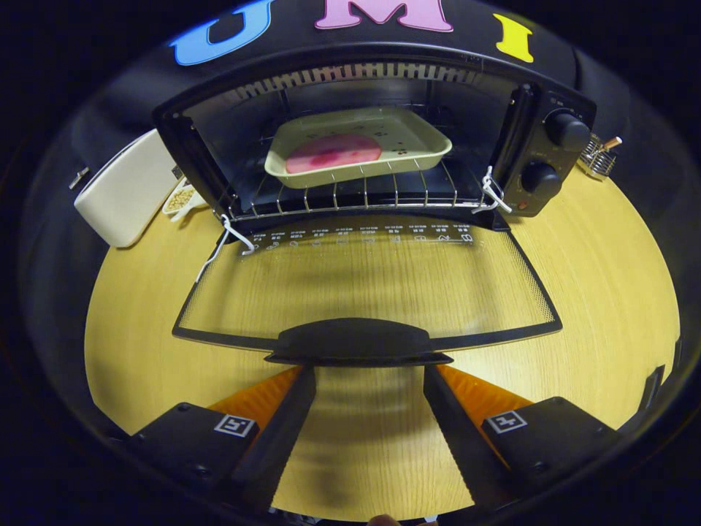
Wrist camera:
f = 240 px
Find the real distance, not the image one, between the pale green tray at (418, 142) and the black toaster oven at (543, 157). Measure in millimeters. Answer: It's about 117 millimeters.
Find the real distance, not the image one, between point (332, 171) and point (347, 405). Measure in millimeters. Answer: It's about 198 millimeters.
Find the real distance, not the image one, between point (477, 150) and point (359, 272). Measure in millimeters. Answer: It's about 175 millimeters.
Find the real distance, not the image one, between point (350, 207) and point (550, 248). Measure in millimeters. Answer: It's about 223 millimeters.
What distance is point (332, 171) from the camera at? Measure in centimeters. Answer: The depth is 16.0 centimeters.
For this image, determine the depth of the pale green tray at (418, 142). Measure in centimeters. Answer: It's about 19.0 centimeters away.
